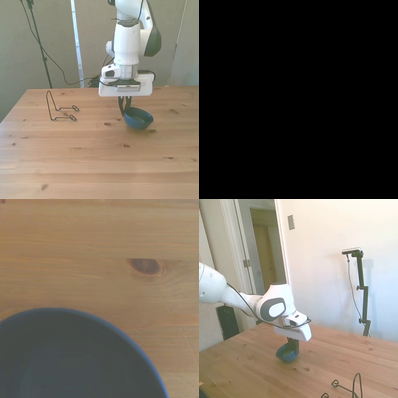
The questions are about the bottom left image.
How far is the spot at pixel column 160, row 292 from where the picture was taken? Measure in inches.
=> 8.3
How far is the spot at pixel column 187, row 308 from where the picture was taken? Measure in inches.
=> 8.2
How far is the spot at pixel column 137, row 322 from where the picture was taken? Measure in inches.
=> 8.2
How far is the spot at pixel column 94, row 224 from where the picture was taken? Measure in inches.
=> 8.8
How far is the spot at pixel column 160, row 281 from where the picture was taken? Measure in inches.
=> 8.4
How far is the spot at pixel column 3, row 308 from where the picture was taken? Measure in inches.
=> 8.4
